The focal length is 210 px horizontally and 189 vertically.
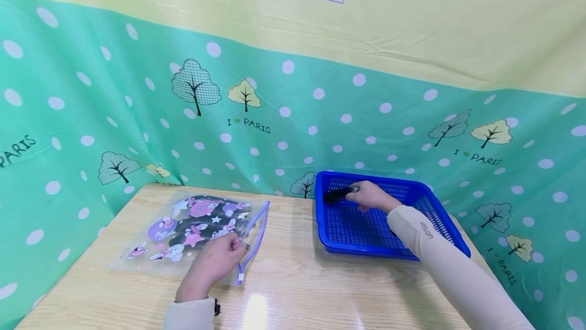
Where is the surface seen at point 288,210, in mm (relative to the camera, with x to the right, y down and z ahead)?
(-22, 150, 644)

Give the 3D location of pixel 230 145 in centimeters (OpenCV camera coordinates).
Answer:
(-16.8, -5.6, 54.4)

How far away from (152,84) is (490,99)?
74.1 centimetres

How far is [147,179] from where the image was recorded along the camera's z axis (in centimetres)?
64.6

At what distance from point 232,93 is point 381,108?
1.121 feet

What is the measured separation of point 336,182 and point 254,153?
270 millimetres

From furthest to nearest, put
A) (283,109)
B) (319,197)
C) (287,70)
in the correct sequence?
(319,197) → (283,109) → (287,70)

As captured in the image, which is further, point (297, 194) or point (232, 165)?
point (297, 194)

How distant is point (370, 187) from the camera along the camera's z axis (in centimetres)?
50.4

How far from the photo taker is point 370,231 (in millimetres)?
605

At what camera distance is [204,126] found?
49.8 cm

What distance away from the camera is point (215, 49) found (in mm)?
416

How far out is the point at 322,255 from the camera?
537mm

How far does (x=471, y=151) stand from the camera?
0.559 meters

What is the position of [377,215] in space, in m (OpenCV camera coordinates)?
(0.249, 0.170, 0.651)

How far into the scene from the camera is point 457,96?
45.9 centimetres

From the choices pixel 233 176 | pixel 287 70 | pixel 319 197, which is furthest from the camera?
pixel 233 176

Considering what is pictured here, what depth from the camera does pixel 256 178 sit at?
2.094 ft

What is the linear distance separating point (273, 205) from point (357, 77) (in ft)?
1.453

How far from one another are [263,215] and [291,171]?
0.157 m

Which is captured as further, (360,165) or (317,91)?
(360,165)

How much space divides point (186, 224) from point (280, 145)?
12.35 inches

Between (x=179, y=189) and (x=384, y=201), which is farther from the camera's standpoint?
(x=179, y=189)
